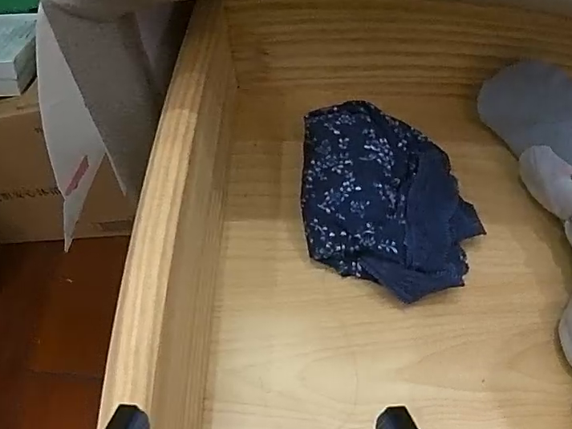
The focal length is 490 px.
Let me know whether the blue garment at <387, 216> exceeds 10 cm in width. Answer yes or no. No.
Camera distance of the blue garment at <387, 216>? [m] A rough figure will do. 0.20 m.
